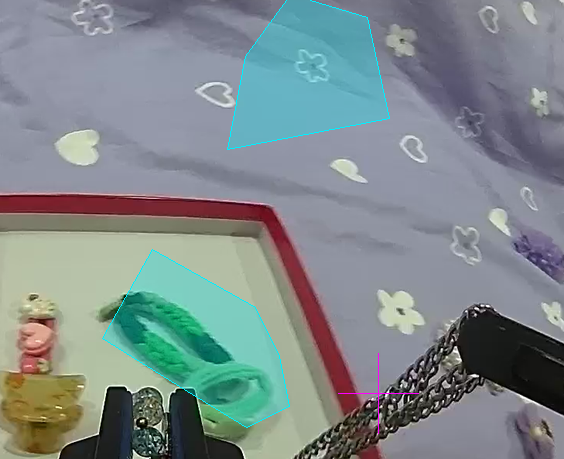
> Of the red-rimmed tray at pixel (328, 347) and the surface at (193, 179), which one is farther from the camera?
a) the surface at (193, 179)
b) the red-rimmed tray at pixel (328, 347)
a
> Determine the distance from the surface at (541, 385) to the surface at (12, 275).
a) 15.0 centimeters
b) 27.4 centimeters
b
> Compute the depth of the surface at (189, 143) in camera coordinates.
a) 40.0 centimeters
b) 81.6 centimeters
a
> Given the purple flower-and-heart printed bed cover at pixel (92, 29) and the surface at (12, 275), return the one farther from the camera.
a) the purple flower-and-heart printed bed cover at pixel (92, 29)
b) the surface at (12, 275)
a
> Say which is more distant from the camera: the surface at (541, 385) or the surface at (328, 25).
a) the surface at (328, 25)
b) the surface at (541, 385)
a
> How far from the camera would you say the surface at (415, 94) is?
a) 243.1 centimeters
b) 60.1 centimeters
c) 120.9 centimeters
b
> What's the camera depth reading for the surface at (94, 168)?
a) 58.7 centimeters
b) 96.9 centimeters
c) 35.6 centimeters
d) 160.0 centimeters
c
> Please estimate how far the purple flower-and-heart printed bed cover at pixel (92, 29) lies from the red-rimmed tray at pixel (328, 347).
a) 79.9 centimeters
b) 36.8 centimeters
b
